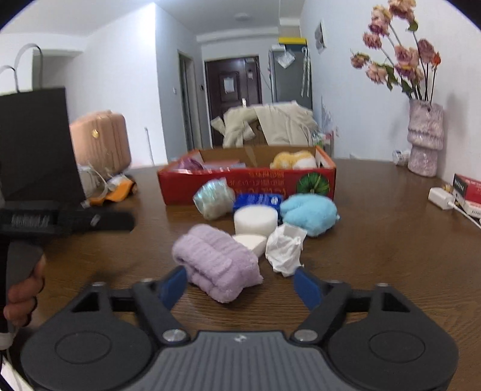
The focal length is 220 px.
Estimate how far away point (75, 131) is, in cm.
57.0
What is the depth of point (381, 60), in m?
0.736
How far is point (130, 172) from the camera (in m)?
0.740
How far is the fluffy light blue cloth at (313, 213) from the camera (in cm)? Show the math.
Physical size ≈ 8.0 cm
Edges: (286, 199), (334, 225)
Size in pixels = √((334 - 286)² + (225 - 199)²) = 55 px
Depth = focal length · physical size / size in pixels = 220 · 8.0 / 55 = 32.0 cm
